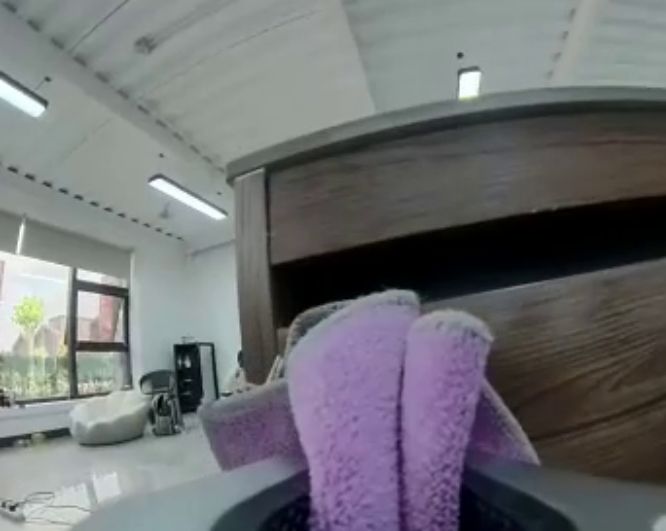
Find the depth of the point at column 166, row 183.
287.8 centimeters.
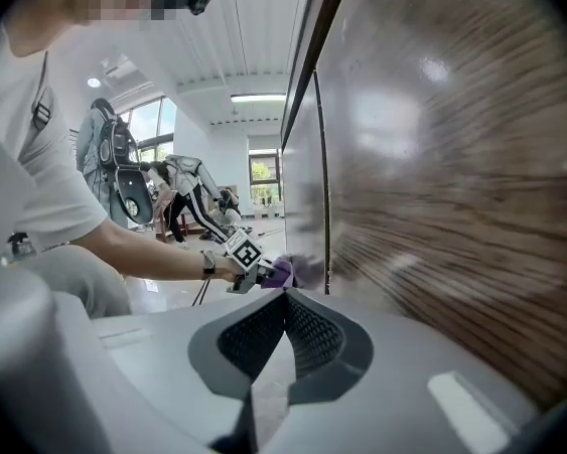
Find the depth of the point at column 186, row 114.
254.9 centimeters.
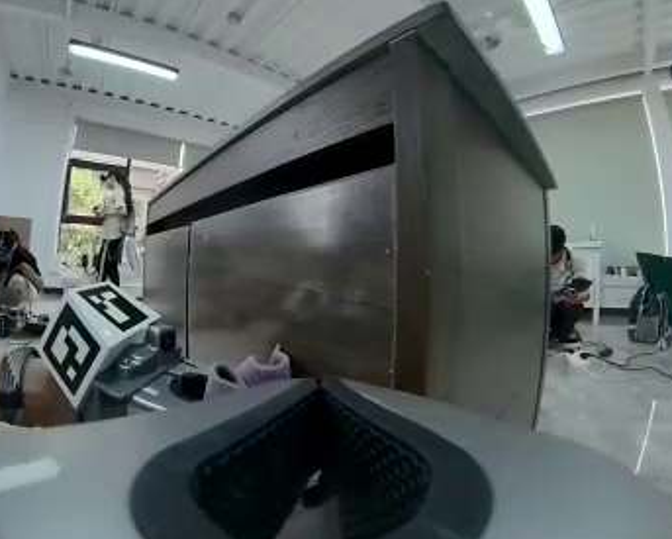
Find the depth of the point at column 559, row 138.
303.2 centimeters.
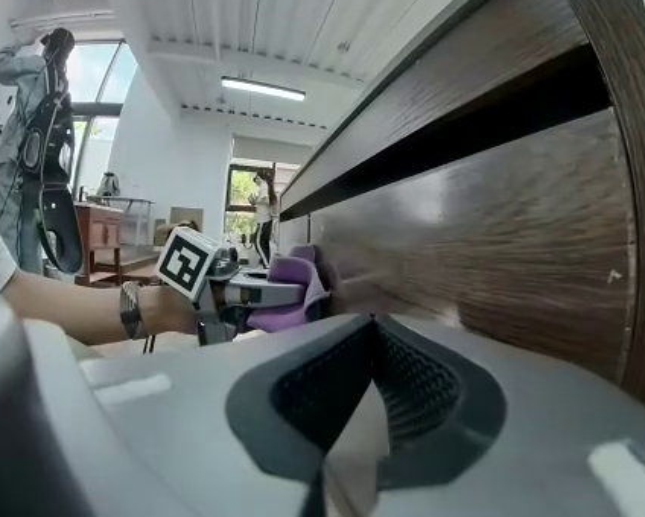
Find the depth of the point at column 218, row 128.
400.4 centimeters.
